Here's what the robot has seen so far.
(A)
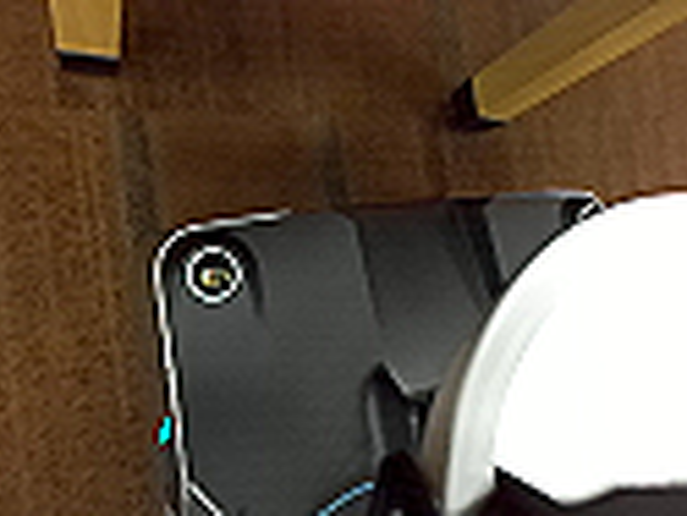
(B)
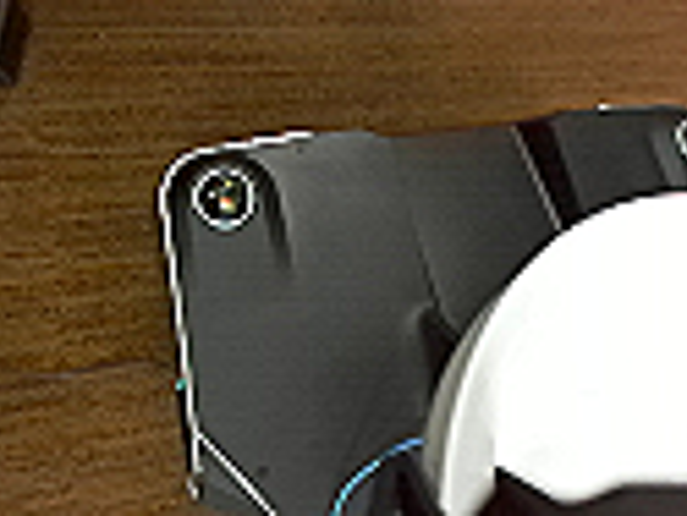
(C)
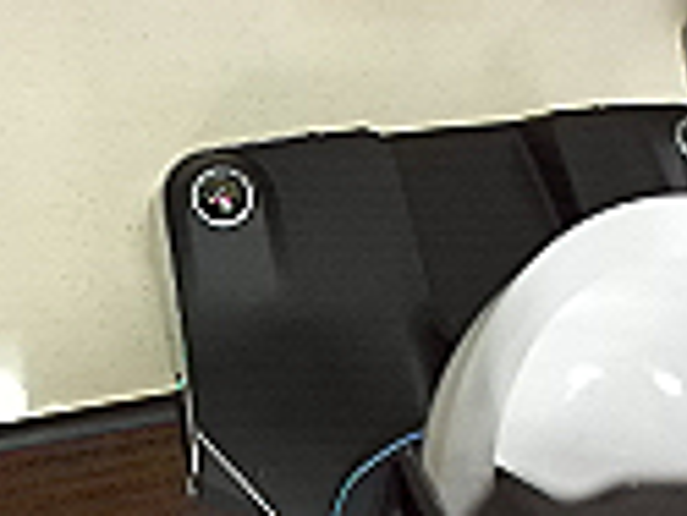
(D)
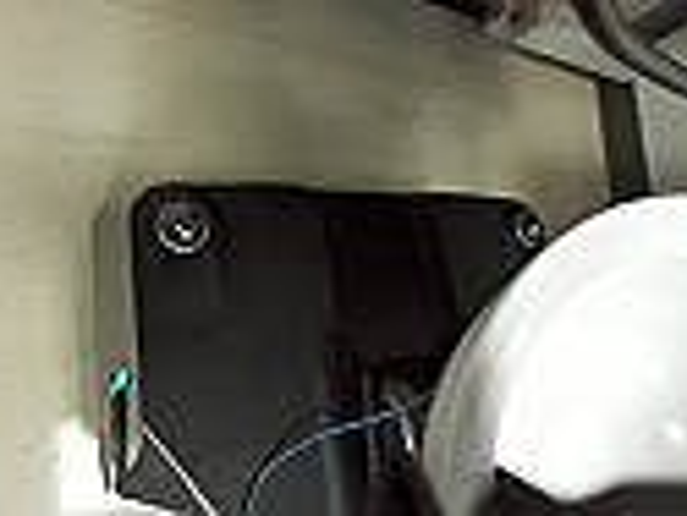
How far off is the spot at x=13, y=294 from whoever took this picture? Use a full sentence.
Looking through the camera, the spot at x=13, y=294 is about 70.9 cm away.
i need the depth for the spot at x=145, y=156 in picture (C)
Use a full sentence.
The estimated depth of the spot at x=145, y=156 in picture (C) from the camera is 73.2 cm.
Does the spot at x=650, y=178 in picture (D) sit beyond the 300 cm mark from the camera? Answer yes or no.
No.
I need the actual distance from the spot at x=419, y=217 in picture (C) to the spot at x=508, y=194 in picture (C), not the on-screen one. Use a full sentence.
A straight line from the spot at x=419, y=217 in picture (C) to the spot at x=508, y=194 in picture (C) would be 11.1 cm long.
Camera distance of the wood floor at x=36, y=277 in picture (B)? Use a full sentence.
From the lens, the wood floor at x=36, y=277 in picture (B) is about 59.2 cm away.
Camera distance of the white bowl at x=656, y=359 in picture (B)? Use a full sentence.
The distance from the camera to the white bowl at x=656, y=359 in picture (B) is 14.2 cm.
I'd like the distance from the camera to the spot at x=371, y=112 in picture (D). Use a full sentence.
Seen from the camera, the spot at x=371, y=112 in picture (D) lies at a depth of 105.5 cm.
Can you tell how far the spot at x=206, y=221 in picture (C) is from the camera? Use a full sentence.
The scene depth at the spot at x=206, y=221 in picture (C) is 44.6 cm.
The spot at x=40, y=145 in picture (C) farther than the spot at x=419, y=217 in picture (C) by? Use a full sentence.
Subtracting the depth of the spot at x=419, y=217 in picture (C) from that of the spot at x=40, y=145 in picture (C) gives 18.2 cm.
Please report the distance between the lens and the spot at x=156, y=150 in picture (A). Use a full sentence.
The camera's distance to the spot at x=156, y=150 in picture (A) comes out to 77.1 cm.
